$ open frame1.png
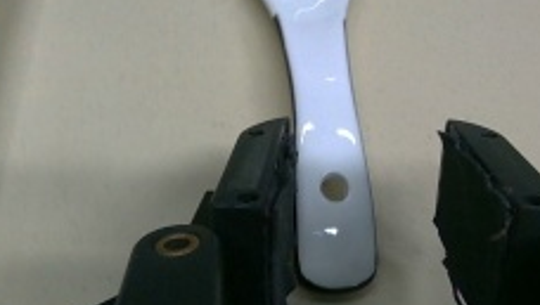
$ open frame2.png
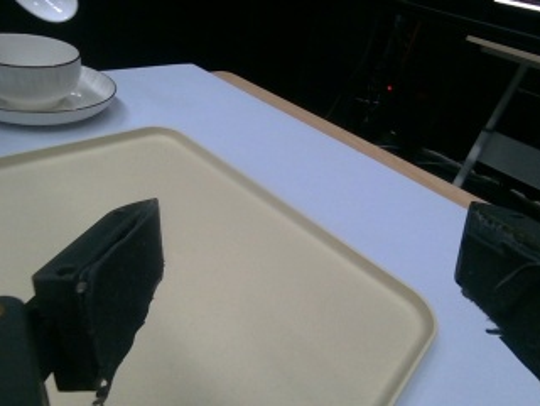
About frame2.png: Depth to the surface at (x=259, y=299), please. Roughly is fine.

28 cm.

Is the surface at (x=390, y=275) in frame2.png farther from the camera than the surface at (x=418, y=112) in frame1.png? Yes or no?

Yes.

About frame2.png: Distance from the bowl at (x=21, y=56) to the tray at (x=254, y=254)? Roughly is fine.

39 cm.

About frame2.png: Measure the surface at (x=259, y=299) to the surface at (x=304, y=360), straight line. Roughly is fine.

6 cm.

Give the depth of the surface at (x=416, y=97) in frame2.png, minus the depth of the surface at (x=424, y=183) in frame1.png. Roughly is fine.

174 cm.

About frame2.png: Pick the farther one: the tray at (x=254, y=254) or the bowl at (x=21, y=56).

The bowl.

